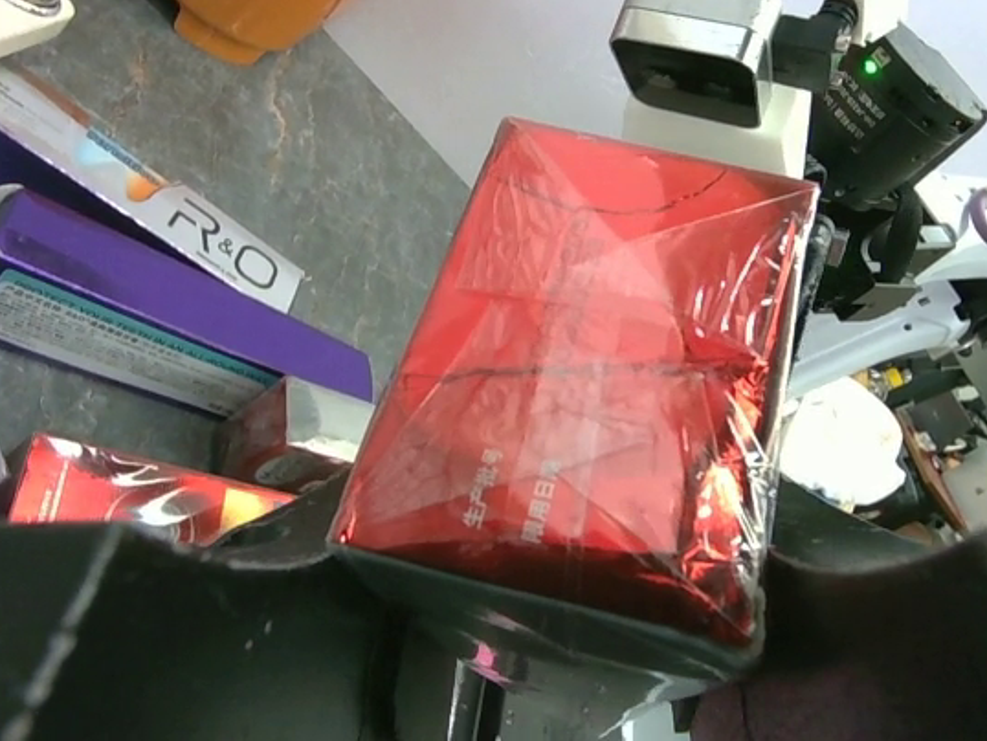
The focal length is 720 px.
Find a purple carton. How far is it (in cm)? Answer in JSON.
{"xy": [72, 292], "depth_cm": 29.5}
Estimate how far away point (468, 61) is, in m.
0.736
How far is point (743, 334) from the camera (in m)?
0.076
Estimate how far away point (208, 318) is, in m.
0.338
